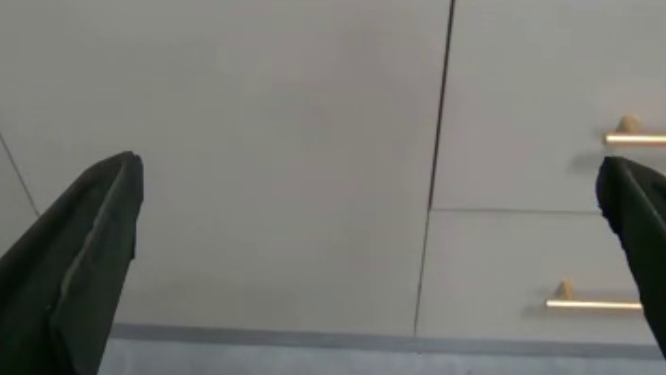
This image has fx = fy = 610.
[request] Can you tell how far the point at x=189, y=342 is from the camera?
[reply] 83.0 centimeters
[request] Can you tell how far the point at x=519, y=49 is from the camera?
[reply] 48.5 centimeters
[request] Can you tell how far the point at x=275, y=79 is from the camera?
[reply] 51.6 centimeters
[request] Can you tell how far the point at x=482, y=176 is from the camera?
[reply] 58.5 centimeters
